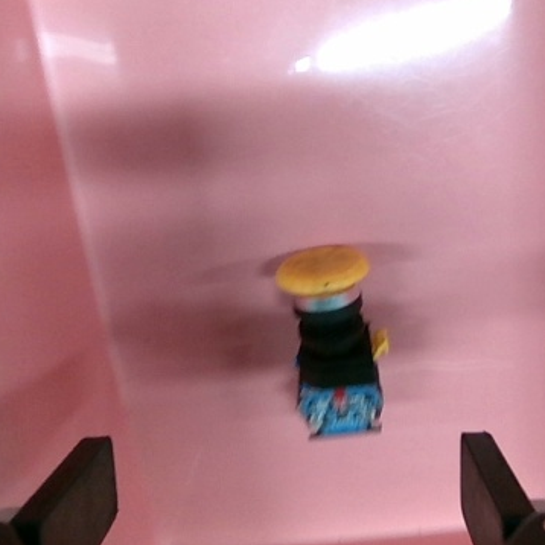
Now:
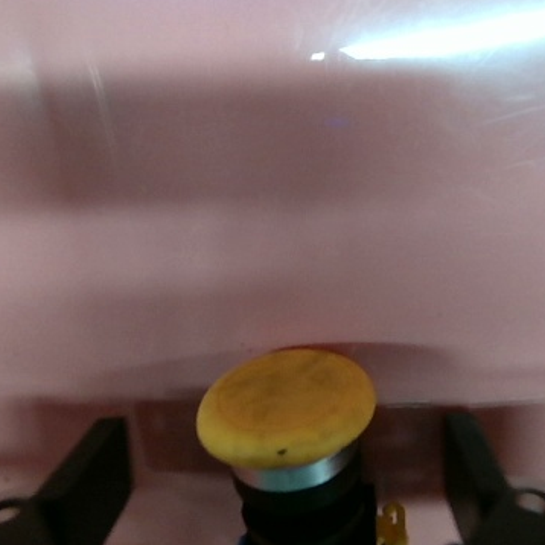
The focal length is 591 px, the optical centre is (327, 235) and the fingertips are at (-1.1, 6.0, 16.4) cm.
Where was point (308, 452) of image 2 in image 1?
[339, 284]
